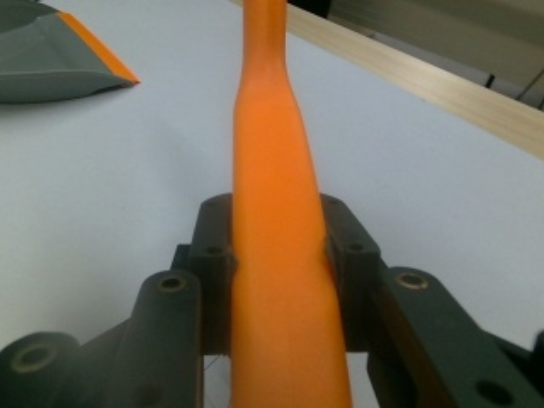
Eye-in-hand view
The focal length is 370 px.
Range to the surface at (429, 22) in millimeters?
1280
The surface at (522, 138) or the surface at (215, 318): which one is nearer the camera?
surface at (215, 318)
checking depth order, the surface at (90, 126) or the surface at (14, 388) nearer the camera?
surface at (14, 388)
